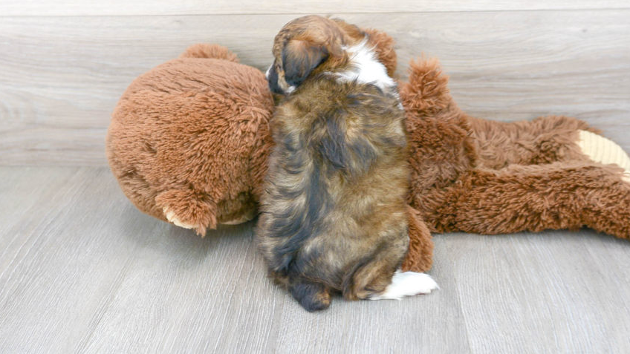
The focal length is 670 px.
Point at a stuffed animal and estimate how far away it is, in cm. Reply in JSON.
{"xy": [449, 159], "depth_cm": 62.1}
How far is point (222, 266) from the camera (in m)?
0.597
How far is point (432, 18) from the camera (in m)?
0.676
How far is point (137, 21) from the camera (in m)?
0.692
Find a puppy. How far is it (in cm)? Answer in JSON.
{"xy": [335, 169], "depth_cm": 54.5}
